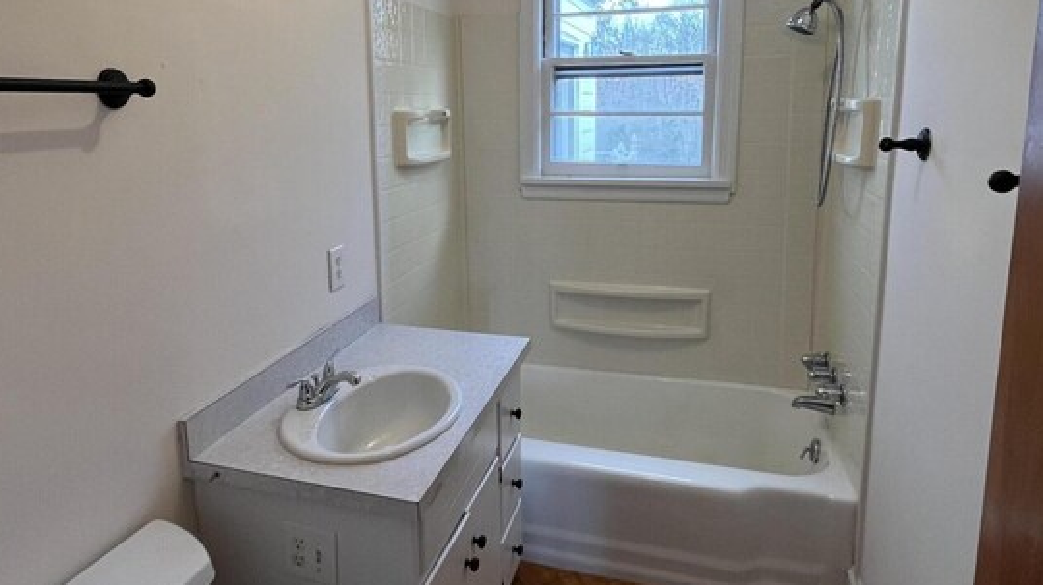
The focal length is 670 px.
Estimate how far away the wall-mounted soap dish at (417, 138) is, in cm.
241.4
